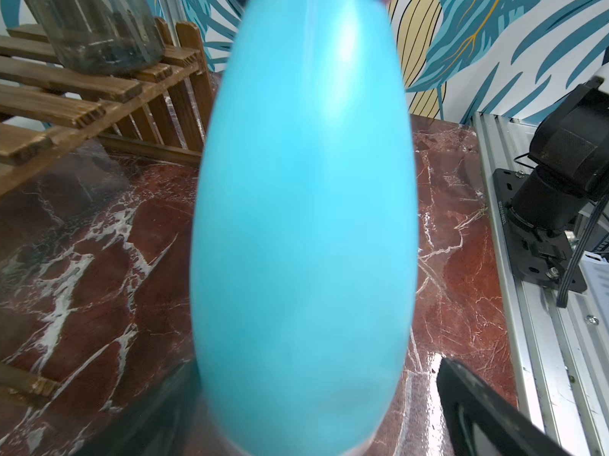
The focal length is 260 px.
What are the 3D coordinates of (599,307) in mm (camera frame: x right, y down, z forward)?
(319, 81, 259)

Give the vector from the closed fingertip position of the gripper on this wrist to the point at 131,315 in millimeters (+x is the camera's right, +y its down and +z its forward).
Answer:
(-169, 28, 157)

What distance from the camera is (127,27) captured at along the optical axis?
0.725 ft

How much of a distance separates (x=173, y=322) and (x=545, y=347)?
14.06 inches

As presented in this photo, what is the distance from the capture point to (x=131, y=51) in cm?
23.0

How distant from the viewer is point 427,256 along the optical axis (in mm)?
302

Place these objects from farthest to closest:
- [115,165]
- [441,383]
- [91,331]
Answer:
[115,165] → [91,331] → [441,383]

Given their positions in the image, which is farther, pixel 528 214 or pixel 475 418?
pixel 528 214

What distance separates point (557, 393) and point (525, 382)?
0.03 meters

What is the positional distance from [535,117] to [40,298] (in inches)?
33.13

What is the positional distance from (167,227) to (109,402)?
173mm

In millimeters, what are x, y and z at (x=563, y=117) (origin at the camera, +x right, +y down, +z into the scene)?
(270, -108, 251)

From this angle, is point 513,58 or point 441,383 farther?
point 513,58

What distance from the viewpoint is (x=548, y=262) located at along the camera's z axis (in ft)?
0.93

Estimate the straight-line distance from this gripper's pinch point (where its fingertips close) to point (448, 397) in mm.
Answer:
47

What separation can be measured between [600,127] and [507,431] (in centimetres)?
32.0

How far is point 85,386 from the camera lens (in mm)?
215

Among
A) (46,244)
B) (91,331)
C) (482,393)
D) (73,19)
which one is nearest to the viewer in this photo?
(482,393)

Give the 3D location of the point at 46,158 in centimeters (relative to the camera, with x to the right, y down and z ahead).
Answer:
(-16.3, -4.1, 17.1)

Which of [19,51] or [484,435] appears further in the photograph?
[19,51]

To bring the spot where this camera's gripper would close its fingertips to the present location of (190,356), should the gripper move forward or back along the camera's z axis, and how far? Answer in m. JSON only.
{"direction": "forward", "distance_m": 0.134}

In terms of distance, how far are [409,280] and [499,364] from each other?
0.23 m

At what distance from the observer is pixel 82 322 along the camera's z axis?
0.814 feet

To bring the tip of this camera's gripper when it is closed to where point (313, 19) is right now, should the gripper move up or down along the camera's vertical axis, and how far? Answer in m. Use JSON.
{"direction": "up", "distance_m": 0.094}

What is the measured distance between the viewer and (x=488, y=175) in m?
0.40

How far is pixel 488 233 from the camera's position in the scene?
32.6cm

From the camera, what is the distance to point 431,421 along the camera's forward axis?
0.651 ft
